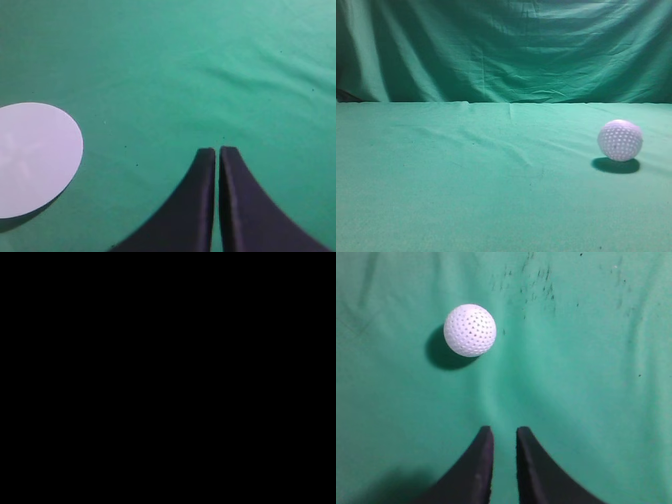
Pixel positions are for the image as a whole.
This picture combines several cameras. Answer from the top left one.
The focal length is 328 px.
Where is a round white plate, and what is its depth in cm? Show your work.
Pixel: (33, 158)
Opposite edges: (41, 104), (41, 210)
Span in pixels = 210 - 104 = 106 px
Physical span ~ 11.0 cm
Depth = focal length * physical span / span in pixels = 328 * 11.0 / 106 = 34.0 cm
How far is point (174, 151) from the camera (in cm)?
33.2
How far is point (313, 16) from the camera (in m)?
0.445
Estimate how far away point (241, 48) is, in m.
0.410
